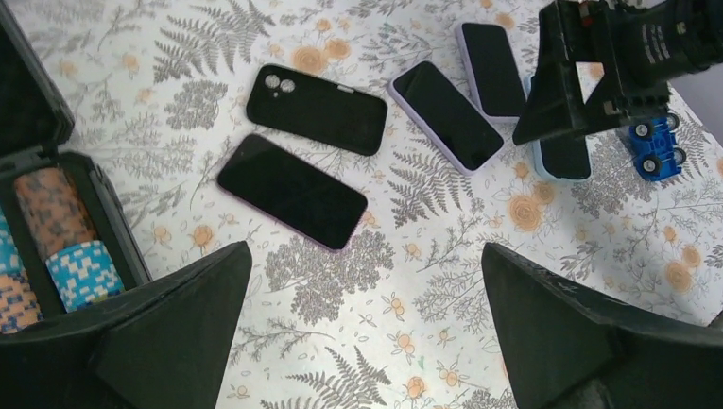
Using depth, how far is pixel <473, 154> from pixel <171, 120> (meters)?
0.334 meters
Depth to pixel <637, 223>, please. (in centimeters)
51.6 centimeters
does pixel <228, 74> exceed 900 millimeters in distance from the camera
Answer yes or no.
no
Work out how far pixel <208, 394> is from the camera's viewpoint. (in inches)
4.6 inches
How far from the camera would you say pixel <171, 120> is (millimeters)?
421 millimeters
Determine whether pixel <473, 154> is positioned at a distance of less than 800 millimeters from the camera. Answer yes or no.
yes
